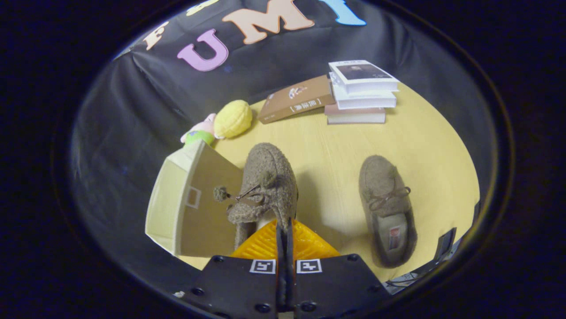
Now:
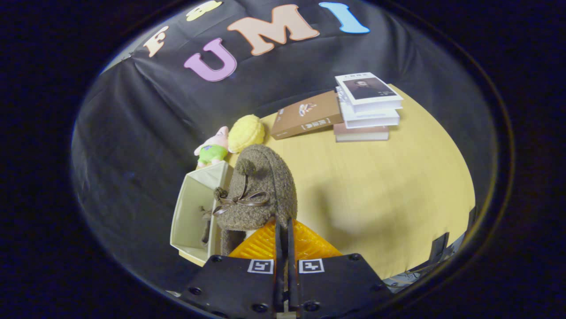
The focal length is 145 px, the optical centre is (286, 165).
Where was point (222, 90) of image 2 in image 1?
[213, 78]
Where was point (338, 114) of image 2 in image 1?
[330, 95]
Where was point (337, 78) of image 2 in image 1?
[330, 64]
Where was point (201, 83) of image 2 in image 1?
[192, 73]
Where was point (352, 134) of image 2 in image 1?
[345, 116]
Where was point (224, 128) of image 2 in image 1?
[212, 115]
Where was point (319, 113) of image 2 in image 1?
[309, 95]
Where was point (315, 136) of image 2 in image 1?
[305, 119]
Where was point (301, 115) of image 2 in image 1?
[291, 97]
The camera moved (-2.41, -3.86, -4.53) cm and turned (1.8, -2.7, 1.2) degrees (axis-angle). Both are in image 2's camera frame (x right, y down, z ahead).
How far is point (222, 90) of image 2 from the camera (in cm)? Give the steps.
Same point in image 1: (213, 78)
Lens distortion: too large to triangulate
Depth ~ 69.1 cm
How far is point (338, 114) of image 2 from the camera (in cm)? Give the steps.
Same point in image 1: (330, 95)
Lens distortion: too large to triangulate
Depth ~ 39.0 cm
